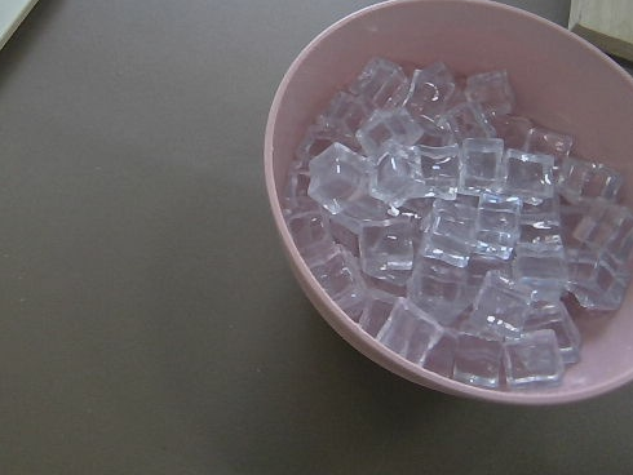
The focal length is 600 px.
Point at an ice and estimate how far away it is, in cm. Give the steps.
Position in the image: (535, 365)
Endpoints: (504, 362), (561, 356)
Size in the image = sqrt((561 - 504)**2 + (362 - 356)**2) = 57 px
Actual size ~ 2.5 cm
Depth = focal length * actual size / size in the image = 600 * 2.5 / 57 = 26.3 cm
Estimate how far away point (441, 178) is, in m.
0.307
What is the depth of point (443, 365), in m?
0.258
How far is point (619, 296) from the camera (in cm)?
28.1
